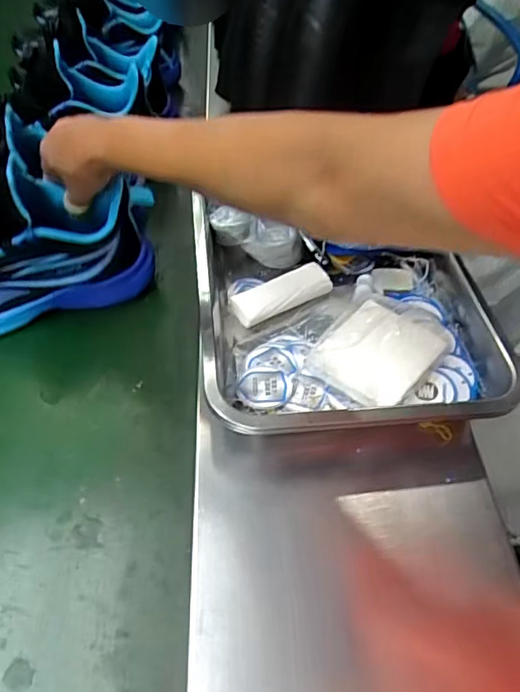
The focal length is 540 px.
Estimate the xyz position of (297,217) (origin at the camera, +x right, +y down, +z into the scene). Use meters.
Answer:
(0.025, -0.086, 0.363)

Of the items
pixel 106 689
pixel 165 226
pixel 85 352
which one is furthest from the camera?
pixel 165 226

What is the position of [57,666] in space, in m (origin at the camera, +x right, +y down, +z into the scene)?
(-0.134, 0.212, 0.353)

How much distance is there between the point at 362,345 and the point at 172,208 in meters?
0.372

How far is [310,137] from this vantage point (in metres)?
0.344

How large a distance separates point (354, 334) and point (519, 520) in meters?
0.752

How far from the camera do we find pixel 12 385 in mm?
507

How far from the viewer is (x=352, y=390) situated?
45.8 centimetres

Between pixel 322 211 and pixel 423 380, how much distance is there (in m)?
0.196

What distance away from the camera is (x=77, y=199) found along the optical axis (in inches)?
19.81

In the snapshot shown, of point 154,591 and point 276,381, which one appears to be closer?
point 154,591

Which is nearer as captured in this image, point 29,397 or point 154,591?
point 154,591

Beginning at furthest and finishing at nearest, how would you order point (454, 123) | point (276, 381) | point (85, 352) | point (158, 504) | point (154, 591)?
point (85, 352), point (276, 381), point (158, 504), point (154, 591), point (454, 123)

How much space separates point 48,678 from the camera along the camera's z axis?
34.8cm

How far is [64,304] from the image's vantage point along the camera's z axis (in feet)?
1.834

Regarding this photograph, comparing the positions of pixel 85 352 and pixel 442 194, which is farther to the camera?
pixel 85 352

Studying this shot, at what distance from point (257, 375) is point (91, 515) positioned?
0.585 ft

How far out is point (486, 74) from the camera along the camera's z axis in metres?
1.640

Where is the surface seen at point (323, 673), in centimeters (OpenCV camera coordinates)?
(4.2, 21.4, 34.6)

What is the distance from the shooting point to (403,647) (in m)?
0.362

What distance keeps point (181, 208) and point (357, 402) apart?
1.279 ft

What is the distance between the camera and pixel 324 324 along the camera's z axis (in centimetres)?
53.4

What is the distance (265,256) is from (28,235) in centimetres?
23.1
